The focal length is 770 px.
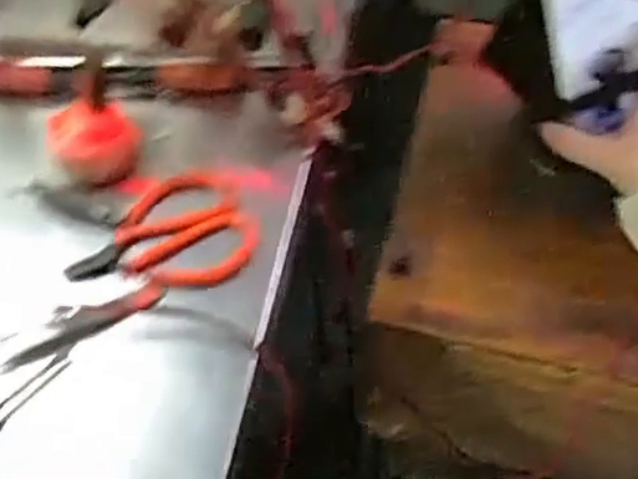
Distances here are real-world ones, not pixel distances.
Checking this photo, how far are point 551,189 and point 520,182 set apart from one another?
0.022 metres

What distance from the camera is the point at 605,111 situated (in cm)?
58.2

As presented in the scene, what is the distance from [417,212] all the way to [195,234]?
0.206 m

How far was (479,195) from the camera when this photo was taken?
1.918ft

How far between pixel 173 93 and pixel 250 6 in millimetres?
86

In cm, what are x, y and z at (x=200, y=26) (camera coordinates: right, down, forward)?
(-7.7, -13.9, 49.2)

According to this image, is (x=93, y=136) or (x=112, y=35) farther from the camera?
(x=112, y=35)

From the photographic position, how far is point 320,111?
48.7cm

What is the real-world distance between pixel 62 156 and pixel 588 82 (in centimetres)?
37.5

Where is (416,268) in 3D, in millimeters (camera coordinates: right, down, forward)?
(69, 20, 567)

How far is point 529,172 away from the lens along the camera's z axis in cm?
58.3

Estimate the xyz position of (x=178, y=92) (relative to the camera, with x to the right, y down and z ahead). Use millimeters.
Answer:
(-99, -103, 531)

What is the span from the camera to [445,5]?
1.491m

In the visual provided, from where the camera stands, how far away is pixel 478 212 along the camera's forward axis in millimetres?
579

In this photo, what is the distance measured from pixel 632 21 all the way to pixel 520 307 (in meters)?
0.223

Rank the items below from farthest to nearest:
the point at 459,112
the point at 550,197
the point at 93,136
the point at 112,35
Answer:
1. the point at 459,112
2. the point at 550,197
3. the point at 112,35
4. the point at 93,136

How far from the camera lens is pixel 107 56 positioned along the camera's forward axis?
1.753 ft

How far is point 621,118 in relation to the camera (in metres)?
0.585

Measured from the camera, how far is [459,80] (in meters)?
0.704

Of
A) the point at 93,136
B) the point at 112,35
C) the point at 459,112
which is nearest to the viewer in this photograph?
the point at 93,136

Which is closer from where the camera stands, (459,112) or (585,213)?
(585,213)

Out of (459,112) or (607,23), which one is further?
(459,112)

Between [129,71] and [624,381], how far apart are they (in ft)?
1.283
